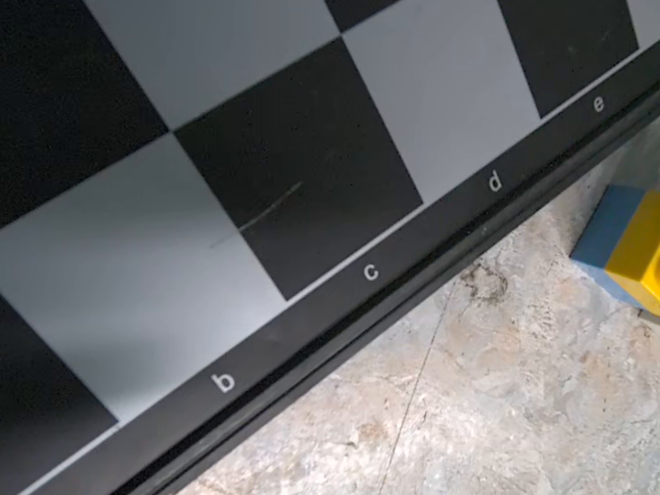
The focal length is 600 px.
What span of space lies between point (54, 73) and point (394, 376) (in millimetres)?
121

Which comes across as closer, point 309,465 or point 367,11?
point 367,11

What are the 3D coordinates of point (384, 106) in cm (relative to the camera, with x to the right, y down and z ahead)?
(1.3, -3.0, 14.3)

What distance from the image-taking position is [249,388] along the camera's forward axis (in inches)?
5.68

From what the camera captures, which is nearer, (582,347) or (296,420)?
(296,420)

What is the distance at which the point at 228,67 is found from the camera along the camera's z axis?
13.4cm

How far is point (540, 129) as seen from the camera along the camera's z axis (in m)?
0.155

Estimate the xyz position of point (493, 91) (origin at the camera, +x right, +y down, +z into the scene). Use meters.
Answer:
(0.041, -0.037, 0.150)

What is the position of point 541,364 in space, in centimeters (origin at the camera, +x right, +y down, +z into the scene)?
(8.0, 4.2, 21.7)

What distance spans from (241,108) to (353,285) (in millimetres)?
43

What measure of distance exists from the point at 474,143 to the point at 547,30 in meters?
0.035

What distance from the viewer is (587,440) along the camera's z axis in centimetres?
23.1

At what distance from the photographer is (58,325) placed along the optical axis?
0.133 m

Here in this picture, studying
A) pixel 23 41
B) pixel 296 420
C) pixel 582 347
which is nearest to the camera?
pixel 23 41

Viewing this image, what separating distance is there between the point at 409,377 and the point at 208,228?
0.306 ft

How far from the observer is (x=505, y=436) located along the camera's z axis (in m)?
0.218

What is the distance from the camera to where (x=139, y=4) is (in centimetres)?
12.8

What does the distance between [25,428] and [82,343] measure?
0.059 ft

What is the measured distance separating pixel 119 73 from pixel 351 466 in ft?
0.422

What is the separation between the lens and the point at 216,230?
0.451 feet

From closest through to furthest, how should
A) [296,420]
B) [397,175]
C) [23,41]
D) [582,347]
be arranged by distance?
[23,41], [397,175], [296,420], [582,347]

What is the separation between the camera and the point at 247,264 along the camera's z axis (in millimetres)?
140

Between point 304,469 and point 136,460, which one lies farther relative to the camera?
point 304,469
